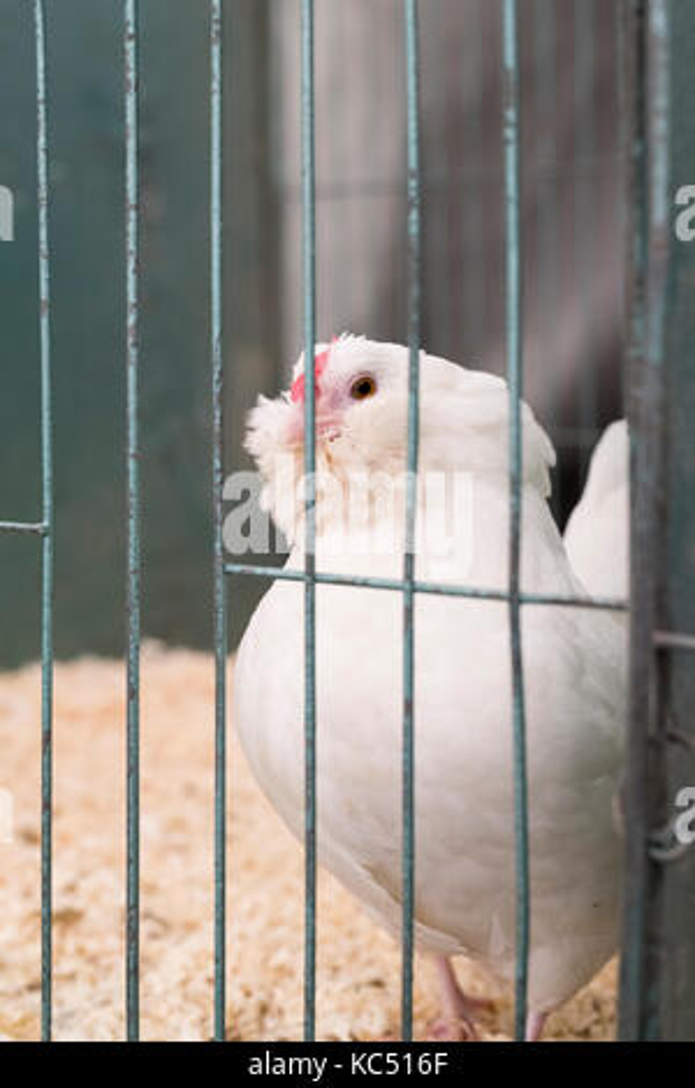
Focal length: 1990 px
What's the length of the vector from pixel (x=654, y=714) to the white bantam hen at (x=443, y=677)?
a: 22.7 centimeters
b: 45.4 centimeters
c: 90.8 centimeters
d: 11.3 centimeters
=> d
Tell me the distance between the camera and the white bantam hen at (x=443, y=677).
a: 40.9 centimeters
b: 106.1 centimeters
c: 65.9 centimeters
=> c
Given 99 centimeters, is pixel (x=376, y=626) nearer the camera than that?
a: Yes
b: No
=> a
